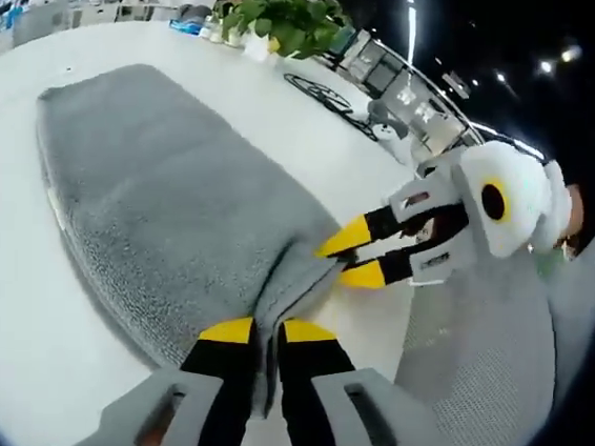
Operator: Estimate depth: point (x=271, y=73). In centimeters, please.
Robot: Around 50 centimeters.
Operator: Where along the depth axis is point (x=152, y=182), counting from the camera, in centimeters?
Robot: Around 13 centimeters.
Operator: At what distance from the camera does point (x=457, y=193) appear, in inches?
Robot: Around 6 inches.
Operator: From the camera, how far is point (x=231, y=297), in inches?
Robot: Around 4 inches.
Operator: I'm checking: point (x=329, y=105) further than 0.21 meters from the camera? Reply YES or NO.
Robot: YES.
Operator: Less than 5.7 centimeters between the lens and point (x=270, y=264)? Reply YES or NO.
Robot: NO.
